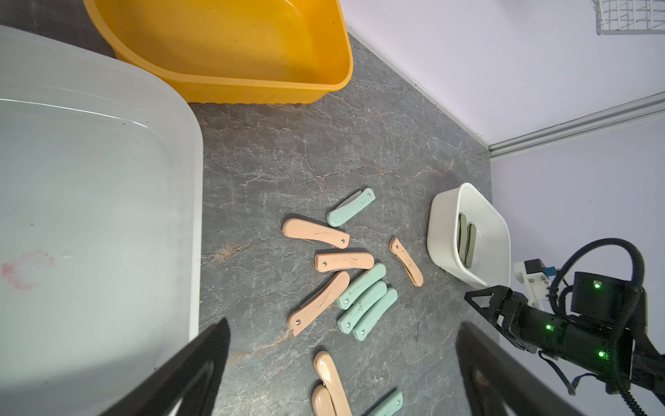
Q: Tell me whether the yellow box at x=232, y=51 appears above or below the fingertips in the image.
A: above
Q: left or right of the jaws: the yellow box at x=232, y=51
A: left
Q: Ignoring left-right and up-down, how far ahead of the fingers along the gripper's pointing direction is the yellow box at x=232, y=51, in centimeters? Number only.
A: 26
